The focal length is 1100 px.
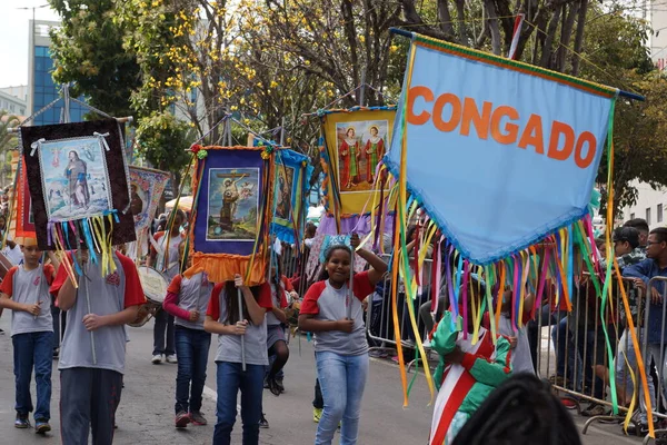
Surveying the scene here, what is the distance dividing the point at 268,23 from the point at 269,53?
10.4ft

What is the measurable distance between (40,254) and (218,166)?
1849 mm

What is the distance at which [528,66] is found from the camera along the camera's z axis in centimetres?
525

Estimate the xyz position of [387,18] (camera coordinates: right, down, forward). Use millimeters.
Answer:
(955, -3614, 19516)

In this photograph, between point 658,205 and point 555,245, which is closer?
point 555,245

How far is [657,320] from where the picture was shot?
30.6 ft

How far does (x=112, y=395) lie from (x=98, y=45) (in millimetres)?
24812

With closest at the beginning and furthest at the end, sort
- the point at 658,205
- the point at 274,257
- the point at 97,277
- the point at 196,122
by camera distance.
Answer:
the point at 97,277 < the point at 274,257 < the point at 196,122 < the point at 658,205

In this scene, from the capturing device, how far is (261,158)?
8.10m

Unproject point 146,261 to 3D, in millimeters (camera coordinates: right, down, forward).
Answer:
(-2177, 459, 12805)

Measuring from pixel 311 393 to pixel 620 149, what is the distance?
1508 centimetres

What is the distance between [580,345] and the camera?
10664 mm

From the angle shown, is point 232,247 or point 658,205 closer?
point 232,247

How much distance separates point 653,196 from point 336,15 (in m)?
25.2

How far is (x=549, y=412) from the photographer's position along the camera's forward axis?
2.28m

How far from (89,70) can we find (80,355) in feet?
80.7

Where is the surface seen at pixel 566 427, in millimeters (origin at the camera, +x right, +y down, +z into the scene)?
(478, 421, 2260)

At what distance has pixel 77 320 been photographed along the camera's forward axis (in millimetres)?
6742

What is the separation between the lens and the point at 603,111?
5.54 meters

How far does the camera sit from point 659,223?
40.9m

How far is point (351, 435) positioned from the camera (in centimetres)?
739

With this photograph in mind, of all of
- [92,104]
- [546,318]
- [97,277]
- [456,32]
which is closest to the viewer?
[97,277]

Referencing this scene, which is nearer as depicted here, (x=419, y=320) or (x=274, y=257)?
(x=274, y=257)
